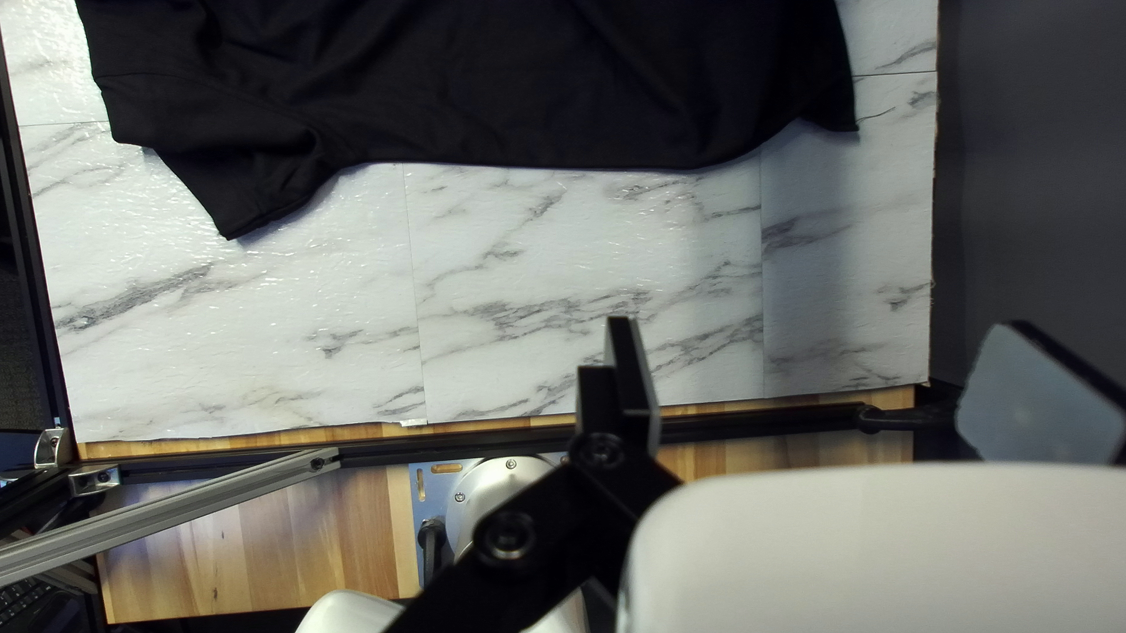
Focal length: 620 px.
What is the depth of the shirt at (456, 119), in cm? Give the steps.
True size ≈ 61.1 cm
Opposite edges: (109, 119), (854, 119)
Size in pixels = 854 − 109 = 745 px
Depth = focal length × true size ÷ size in pixels = 620 × 61.1 ÷ 745 = 50.8 cm
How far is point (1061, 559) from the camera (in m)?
0.064
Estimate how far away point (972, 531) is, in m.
0.067
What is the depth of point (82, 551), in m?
0.421
